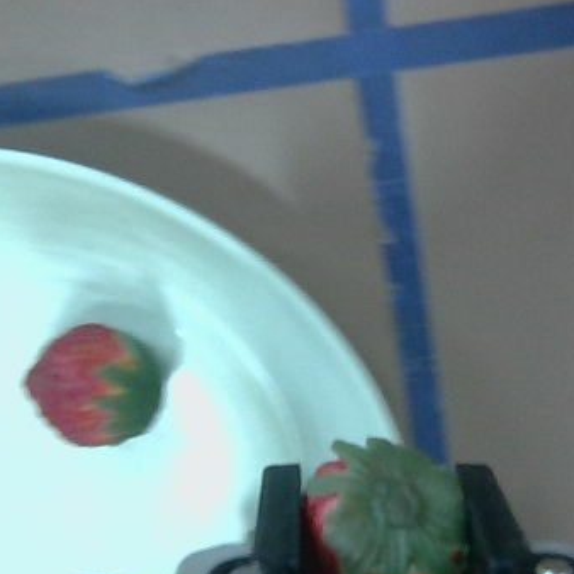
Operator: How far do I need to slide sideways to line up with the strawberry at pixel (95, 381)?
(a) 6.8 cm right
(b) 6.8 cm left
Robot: b
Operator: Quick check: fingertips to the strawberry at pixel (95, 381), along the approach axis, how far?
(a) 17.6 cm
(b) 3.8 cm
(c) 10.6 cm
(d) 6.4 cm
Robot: b
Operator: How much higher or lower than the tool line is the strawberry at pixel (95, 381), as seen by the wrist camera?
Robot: 1.6 cm up
